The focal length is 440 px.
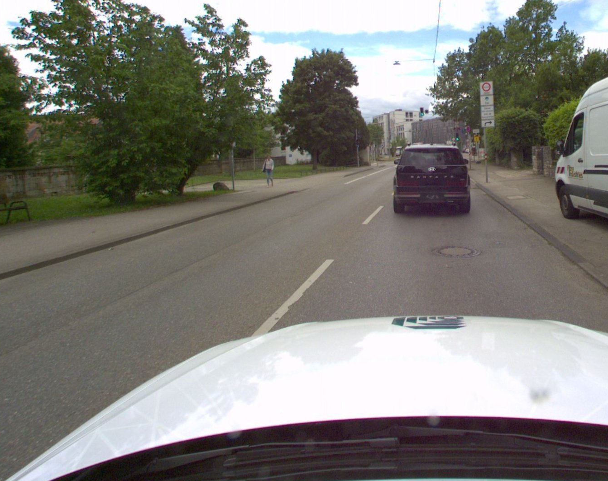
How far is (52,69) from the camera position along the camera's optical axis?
1500cm

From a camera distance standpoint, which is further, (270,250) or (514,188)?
(514,188)

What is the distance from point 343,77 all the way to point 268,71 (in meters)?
24.5

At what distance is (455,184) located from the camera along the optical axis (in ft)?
30.4

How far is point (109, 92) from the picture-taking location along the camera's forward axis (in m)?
15.0

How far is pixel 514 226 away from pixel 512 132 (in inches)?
765

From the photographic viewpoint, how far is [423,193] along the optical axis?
9.56 m

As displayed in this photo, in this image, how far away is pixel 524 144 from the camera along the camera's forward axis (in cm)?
2429

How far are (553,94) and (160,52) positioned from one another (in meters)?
27.7

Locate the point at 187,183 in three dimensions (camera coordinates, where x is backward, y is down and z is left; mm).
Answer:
(-20478, -2476, 4666)

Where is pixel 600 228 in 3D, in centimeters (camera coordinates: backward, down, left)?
(-669, -8, -504)

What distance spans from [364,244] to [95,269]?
4.06 meters

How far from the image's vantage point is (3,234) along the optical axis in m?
12.5

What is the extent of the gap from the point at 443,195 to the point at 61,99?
1204cm

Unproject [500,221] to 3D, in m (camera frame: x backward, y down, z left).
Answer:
(-8.69, -0.31, -4.09)

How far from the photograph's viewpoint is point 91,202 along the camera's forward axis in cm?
1932

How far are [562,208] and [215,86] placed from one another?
1411 centimetres

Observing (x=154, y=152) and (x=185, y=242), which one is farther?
(x=154, y=152)

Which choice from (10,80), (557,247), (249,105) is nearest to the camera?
(557,247)

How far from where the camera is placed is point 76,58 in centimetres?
1428

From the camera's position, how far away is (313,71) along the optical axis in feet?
130

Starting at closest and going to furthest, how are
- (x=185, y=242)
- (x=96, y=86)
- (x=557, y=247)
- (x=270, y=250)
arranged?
(x=557, y=247), (x=270, y=250), (x=185, y=242), (x=96, y=86)

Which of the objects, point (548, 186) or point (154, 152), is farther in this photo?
point (154, 152)
